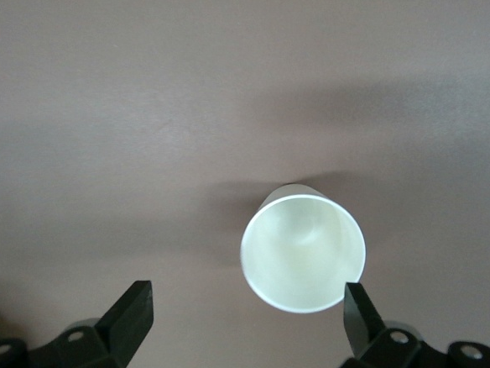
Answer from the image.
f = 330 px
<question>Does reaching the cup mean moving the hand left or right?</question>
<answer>Right.</answer>
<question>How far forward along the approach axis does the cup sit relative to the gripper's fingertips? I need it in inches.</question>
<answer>4 inches.</answer>
